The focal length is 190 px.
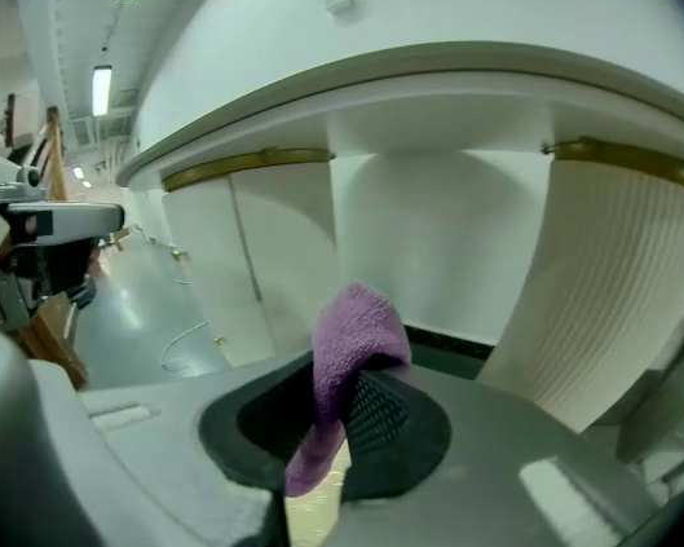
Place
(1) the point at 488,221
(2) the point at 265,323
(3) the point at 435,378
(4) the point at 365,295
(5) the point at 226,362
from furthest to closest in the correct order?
(5) the point at 226,362
(1) the point at 488,221
(2) the point at 265,323
(4) the point at 365,295
(3) the point at 435,378

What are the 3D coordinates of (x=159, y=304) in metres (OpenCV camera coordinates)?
(-1.341, 0.261, 1.109)

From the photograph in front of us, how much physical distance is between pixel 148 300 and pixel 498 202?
7.044ft

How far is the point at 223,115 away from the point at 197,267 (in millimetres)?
275

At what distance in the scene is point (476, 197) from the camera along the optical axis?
47.2 centimetres

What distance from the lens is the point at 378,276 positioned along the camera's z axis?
76.2cm

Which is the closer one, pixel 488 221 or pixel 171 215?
pixel 171 215

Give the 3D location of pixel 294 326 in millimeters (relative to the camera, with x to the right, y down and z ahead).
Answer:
(-102, 116, 411)

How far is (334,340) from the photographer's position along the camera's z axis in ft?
0.289

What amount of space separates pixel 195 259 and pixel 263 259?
0.127 metres

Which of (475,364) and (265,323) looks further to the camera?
(475,364)

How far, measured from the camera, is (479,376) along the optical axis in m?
0.437

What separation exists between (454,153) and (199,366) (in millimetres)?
1234

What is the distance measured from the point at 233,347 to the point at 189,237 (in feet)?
0.898

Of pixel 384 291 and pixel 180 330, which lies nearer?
pixel 384 291

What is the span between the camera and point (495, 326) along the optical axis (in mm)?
601

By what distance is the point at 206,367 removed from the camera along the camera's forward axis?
0.707 metres

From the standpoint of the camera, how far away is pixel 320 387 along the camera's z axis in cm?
9.0

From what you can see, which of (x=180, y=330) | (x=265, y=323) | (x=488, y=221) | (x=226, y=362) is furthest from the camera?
(x=180, y=330)

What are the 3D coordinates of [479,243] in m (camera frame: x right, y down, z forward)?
(0.416, -0.083, 0.526)

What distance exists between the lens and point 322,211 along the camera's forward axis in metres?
0.370

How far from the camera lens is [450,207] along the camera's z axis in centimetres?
52.3

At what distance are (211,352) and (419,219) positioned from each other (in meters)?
1.037
